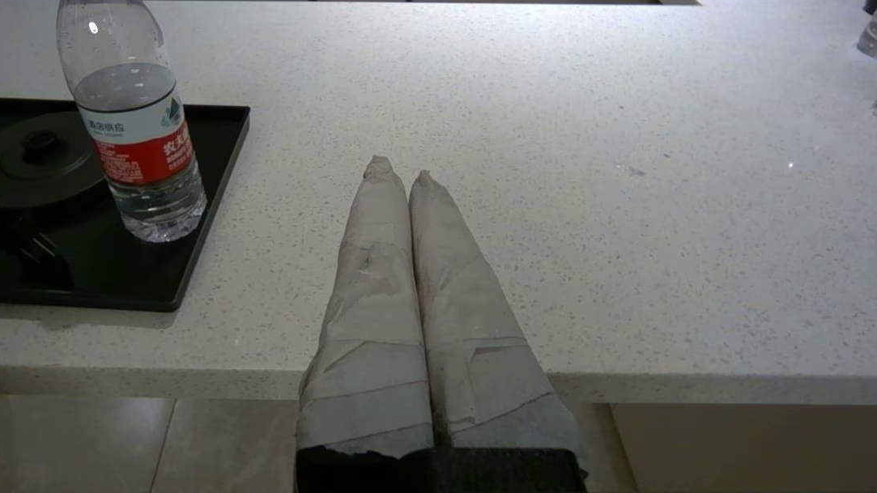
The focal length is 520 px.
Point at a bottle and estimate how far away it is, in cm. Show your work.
Position in the image: (138, 122)
Opposite edges: (74, 98), (171, 71)
Span in the image = sqrt((171 - 74)^2 + (98 - 71)^2) = 101 px
True span: about 6.1 cm
Depth = focal length * true span / span in the image = 520 * 6.1 / 101 = 31.4 cm
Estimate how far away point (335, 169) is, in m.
0.475
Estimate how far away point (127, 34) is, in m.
0.308
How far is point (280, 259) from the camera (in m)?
0.397
